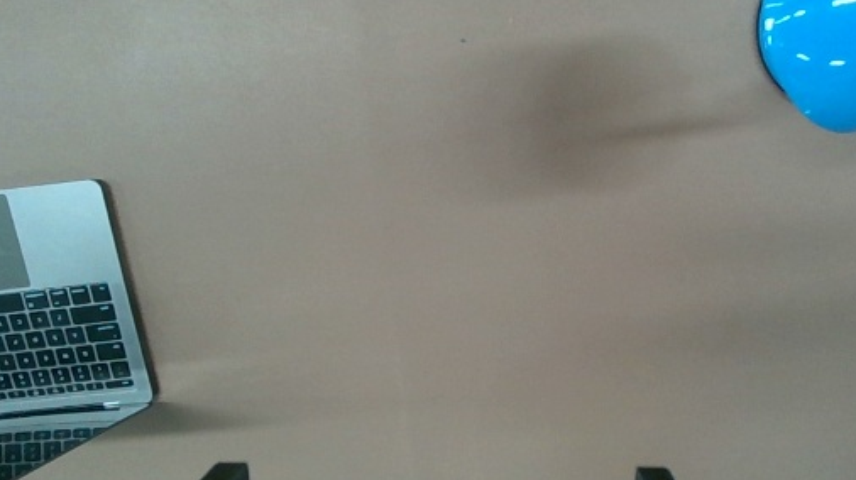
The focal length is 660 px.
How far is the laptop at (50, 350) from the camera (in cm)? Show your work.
Physical size ~ 23.1 cm
Edge pixels: (50, 185), (50, 458)
Apparent size = 458 - 185 = 273 px
Distance from the camera = focal length * physical size / apparent size = 660 * 23.1 / 273 = 55.8 cm
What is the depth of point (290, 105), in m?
0.551
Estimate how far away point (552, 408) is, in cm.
60.7
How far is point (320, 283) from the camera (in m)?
0.585
